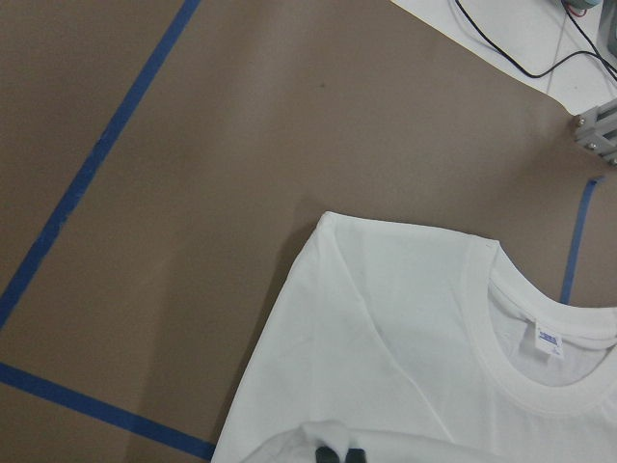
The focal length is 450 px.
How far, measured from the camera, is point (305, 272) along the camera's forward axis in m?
0.329

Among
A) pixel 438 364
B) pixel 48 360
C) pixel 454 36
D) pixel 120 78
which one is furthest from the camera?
pixel 454 36

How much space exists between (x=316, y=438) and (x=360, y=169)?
0.218 m

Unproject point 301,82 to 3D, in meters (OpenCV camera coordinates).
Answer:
(-0.006, -0.123, 0.364)

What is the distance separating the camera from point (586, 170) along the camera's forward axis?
0.442 m

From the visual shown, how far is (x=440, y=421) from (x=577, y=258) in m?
0.208

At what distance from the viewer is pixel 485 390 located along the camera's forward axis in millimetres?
356

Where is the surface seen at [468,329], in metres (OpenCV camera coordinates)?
(0.128, 0.077, 0.362)

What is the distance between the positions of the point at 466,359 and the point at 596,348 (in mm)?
139

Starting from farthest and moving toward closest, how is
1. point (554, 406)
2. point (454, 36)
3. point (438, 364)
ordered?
point (454, 36)
point (554, 406)
point (438, 364)

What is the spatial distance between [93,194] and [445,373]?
28.8 centimetres

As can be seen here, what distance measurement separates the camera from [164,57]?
1.089 feet

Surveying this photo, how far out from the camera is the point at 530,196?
0.414 m

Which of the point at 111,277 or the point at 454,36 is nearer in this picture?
the point at 111,277

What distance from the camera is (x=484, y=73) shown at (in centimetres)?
42.9

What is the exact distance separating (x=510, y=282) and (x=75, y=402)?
0.339 metres

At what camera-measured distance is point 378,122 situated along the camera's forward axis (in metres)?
0.380

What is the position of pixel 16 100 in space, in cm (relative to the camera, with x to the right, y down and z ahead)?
(-19.2, -8.8, 29.3)

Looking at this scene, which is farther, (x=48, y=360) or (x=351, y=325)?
(x=351, y=325)

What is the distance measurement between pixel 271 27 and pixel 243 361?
0.262m

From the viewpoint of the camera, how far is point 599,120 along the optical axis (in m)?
0.422

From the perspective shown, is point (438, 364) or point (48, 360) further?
point (438, 364)

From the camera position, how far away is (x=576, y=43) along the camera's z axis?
0.635m
